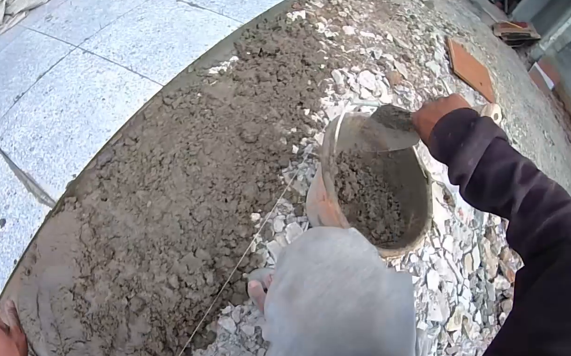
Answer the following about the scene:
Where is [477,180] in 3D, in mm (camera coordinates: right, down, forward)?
(204, -8, 256)

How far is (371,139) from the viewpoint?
504 mm

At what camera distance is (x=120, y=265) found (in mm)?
475

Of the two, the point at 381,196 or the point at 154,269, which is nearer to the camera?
the point at 154,269

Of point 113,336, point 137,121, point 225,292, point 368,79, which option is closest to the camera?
point 113,336

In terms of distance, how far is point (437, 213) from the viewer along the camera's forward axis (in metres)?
0.877

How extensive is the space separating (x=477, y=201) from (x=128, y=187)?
0.629m

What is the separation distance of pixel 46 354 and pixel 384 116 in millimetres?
783

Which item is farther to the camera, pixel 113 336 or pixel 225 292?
pixel 225 292

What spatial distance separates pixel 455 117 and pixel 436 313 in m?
0.680

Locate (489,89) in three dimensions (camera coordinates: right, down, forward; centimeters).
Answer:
(133.7, -64.8, 147.1)

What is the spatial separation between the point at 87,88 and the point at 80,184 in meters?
0.294

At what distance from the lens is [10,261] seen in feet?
1.278

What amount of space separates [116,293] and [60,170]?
32.4 centimetres

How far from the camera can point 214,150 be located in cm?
71.1

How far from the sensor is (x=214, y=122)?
74.0 cm

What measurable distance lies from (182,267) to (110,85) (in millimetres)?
531

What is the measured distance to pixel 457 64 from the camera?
1.477 m

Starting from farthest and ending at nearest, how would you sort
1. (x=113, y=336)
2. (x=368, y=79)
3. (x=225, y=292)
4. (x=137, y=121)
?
1. (x=368, y=79)
2. (x=137, y=121)
3. (x=225, y=292)
4. (x=113, y=336)

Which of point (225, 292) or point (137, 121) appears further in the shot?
point (137, 121)

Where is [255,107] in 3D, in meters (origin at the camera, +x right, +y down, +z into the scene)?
(-0.081, -0.203, 0.809)

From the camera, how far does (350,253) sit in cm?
24.3

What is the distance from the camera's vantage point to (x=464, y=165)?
257 millimetres
